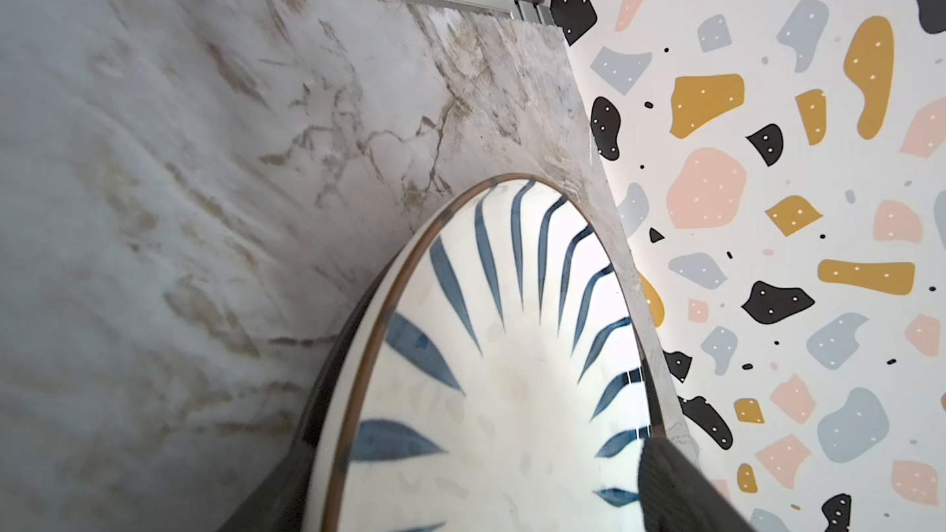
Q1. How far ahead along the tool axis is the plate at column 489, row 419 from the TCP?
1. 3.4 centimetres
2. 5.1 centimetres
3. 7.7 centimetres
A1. 2

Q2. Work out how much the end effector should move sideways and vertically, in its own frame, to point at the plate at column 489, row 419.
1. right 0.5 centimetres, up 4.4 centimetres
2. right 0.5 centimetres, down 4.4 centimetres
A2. 2

